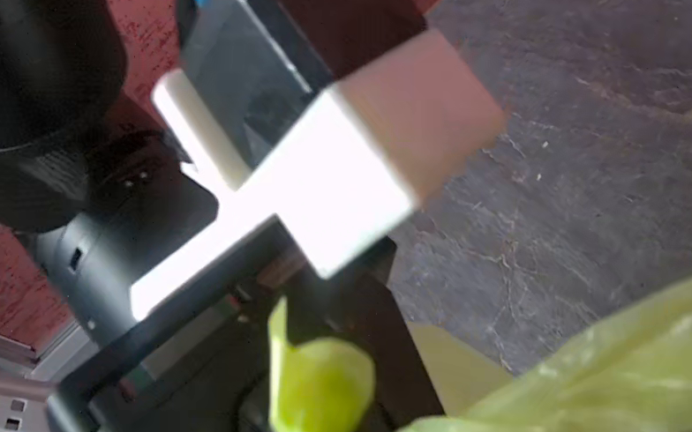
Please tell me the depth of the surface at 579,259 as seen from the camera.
0.474 meters

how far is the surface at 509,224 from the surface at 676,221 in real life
0.122 meters

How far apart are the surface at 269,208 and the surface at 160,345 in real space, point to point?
0.053 meters

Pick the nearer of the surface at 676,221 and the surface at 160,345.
the surface at 160,345

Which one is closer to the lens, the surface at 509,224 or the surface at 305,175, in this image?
the surface at 305,175

